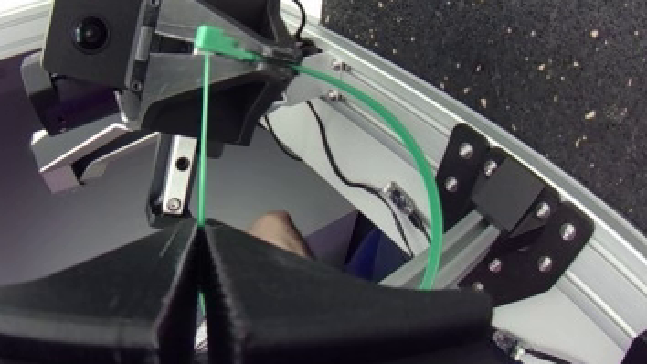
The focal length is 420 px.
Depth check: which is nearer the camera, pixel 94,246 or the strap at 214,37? the strap at 214,37
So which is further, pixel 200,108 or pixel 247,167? pixel 247,167
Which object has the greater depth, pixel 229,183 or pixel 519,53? pixel 229,183
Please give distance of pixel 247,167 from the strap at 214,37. 1764 millimeters
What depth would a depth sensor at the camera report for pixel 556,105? 299 millimeters
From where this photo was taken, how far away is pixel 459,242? 288 millimeters
